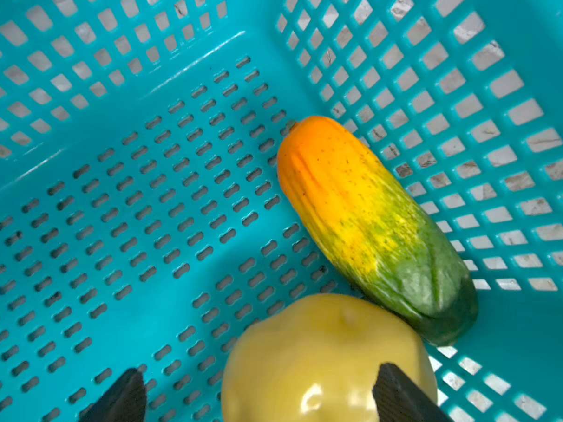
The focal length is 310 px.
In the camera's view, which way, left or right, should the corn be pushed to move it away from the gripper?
Right
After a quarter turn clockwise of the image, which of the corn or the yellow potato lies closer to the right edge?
The corn
